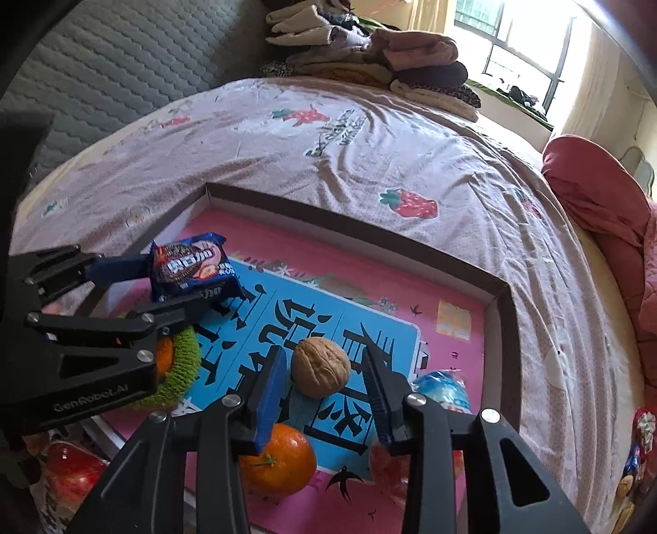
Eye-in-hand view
closer to camera: the surface at (320,314) or the surface at (479,416)?
Answer: the surface at (479,416)
please estimate depth for the surface at (250,324)
Answer: ~16.3cm
Camera-to-surface at (116,287) range?
Answer: ~14.9cm
